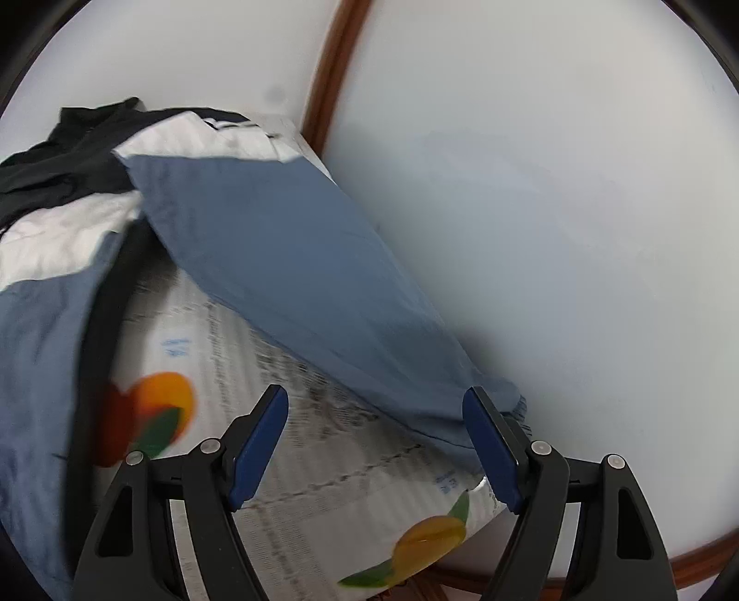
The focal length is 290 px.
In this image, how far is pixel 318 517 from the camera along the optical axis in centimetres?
11.4

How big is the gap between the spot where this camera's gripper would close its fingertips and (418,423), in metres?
0.029

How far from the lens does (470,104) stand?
0.770ft

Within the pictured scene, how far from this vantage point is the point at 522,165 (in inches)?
8.37

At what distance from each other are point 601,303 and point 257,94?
0.669 meters

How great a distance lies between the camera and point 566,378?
216mm

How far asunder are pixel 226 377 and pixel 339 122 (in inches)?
21.22

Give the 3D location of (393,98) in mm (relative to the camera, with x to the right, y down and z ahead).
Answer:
(26, -319, 333)

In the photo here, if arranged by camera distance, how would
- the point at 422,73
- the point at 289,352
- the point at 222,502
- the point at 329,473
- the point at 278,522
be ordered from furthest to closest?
the point at 422,73
the point at 289,352
the point at 329,473
the point at 278,522
the point at 222,502

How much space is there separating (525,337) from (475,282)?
0.081 meters

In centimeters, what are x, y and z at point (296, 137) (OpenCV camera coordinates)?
(-13.0, -28.8, 38.8)

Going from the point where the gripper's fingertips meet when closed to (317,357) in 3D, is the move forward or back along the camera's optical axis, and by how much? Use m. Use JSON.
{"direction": "forward", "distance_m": 0.024}

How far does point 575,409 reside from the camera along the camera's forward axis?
8.20 inches

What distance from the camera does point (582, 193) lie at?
6.76 inches

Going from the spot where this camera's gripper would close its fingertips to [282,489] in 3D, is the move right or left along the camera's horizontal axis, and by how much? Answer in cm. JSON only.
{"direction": "left", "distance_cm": 4.7}

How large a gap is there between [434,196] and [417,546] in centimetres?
34.0

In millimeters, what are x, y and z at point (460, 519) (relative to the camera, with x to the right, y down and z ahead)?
(50, 122, 134)

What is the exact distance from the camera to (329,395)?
0.525ft

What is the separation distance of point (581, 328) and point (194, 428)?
284 millimetres

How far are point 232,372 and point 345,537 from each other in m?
0.107

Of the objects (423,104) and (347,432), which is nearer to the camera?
(347,432)

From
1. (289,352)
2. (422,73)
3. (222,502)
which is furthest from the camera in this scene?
(422,73)

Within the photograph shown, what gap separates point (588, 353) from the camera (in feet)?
0.637

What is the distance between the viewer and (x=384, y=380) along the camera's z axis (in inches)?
6.10

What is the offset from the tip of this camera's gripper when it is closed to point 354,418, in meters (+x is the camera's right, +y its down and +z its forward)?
(-0.014, 0.023, 0.027)

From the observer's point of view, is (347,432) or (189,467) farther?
(347,432)

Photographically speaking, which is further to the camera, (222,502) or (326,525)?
(326,525)
